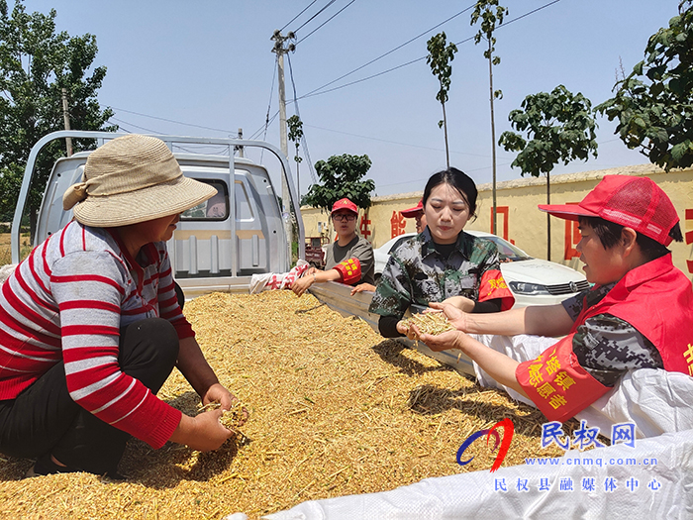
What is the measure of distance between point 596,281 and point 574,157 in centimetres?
765

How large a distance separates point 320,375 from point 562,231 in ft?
29.0

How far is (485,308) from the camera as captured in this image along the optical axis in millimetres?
2270

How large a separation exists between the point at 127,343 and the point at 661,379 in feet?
4.85

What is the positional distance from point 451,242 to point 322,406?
3.35 ft

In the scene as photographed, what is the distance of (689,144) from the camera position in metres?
3.57

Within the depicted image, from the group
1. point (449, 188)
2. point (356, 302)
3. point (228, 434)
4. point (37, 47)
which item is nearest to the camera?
point (228, 434)

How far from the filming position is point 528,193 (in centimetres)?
1056

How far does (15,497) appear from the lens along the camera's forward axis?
132 cm

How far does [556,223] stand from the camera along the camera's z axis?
991cm

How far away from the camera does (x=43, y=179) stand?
17.7 meters

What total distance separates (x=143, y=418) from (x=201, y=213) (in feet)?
10.5

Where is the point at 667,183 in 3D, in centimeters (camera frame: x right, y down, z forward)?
(533, -126, 805)

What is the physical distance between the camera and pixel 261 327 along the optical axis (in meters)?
3.30

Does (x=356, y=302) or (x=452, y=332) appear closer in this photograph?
(x=452, y=332)

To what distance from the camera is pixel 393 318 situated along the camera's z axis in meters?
2.38

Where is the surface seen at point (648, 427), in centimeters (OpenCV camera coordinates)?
(82, 45, 131)

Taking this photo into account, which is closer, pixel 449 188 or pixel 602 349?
pixel 602 349

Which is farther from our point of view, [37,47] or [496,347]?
[37,47]

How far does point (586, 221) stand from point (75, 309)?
4.87ft

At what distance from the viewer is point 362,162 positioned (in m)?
16.9

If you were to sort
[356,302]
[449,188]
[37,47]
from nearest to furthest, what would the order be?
[449,188] → [356,302] → [37,47]

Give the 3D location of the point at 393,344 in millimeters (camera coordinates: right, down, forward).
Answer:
(263, 470, 2711)
